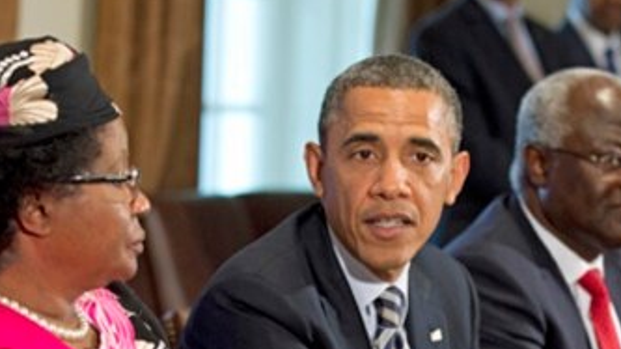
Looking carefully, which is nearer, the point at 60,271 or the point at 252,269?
the point at 60,271

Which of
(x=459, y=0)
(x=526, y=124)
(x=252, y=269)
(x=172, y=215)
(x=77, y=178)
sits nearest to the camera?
(x=77, y=178)

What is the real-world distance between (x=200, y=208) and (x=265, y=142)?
63.6 inches

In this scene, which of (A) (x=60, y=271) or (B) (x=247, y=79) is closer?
(A) (x=60, y=271)

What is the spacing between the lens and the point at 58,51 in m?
2.60

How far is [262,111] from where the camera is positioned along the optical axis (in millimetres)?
6773

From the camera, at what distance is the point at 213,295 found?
3.14 meters

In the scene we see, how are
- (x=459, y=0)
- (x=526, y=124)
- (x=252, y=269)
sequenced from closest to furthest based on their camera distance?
1. (x=252, y=269)
2. (x=526, y=124)
3. (x=459, y=0)

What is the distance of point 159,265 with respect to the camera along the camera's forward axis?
4.92 metres

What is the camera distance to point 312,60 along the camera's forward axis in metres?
6.94

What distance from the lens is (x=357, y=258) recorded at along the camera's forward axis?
3.23m

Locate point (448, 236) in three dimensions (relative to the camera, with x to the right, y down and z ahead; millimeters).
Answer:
(372, 166, 5760)

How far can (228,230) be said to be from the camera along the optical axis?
17.2 feet

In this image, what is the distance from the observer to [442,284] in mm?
3418

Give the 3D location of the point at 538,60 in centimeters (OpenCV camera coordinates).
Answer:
(68, -34, 637)

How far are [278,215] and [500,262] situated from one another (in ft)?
6.20

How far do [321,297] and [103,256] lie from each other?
0.59 metres

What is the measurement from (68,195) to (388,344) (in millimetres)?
772

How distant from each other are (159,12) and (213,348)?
9.77 ft

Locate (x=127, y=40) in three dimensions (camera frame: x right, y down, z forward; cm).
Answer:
(-50, -37, 589)

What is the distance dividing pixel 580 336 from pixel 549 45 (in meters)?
2.72

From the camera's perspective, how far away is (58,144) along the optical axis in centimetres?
258
